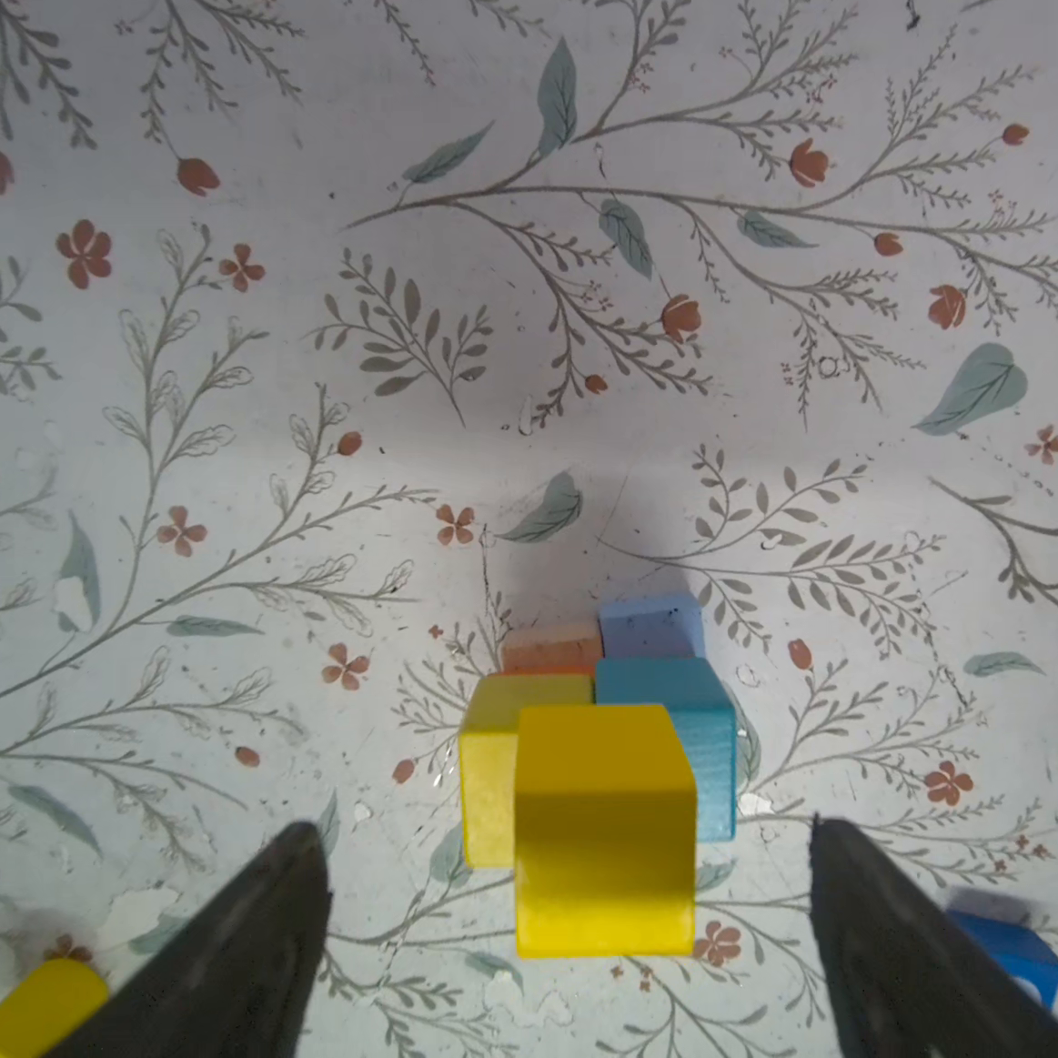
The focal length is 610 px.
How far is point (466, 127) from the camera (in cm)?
17.5
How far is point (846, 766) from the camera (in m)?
0.195
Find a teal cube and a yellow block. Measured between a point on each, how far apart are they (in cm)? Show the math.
Teal cube: pixel (635, 680), depth ≈ 14.5 cm
Yellow block: pixel (604, 775), depth ≈ 10.2 cm
Offset in the image plane ≈ 1.0 cm
Depth offset = 14.5 − 10.2 = 4.3 cm
Distance = √(offset in the image plane² + depth offset²) = √(1.0² + 4.3²) = 4.4 cm
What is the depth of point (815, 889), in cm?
9.4
